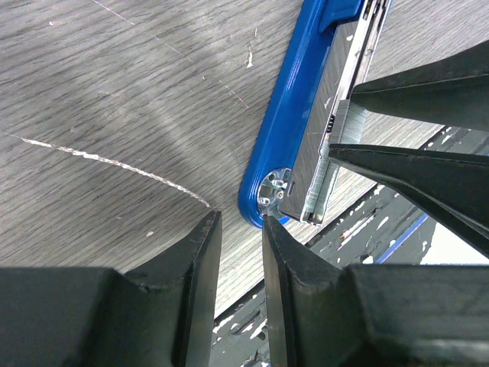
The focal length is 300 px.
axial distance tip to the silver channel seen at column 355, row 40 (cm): 5.2
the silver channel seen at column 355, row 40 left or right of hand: right
